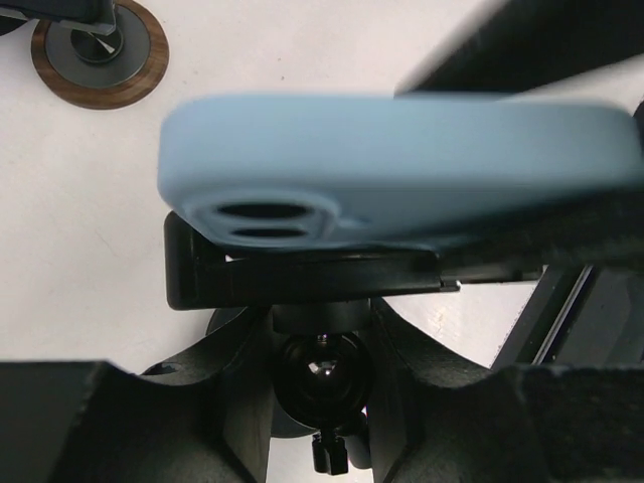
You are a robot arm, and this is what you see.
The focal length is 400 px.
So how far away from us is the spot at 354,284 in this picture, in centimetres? Roughly 8.8 centimetres from the viewpoint.
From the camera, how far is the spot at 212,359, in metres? I'd estimate 0.079 metres.
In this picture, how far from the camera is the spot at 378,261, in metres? It's roughly 0.088 metres from the lens.
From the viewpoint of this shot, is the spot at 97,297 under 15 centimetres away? no
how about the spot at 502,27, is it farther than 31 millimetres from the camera yes
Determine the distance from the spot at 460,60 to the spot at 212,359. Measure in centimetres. Straight line: 7.5 centimetres.
